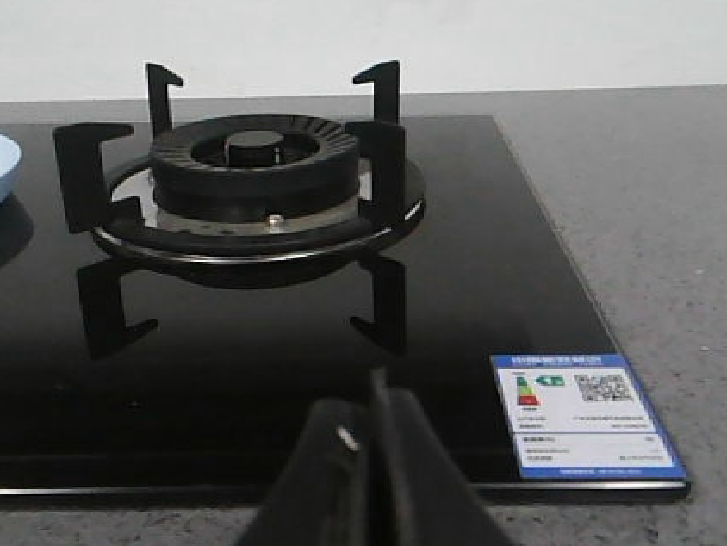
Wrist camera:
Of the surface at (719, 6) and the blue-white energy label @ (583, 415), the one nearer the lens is the blue-white energy label @ (583, 415).
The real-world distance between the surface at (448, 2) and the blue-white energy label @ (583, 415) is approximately 50.2 cm.
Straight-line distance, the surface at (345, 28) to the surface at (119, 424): 50.2 cm.
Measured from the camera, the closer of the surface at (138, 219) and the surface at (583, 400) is the surface at (583, 400).
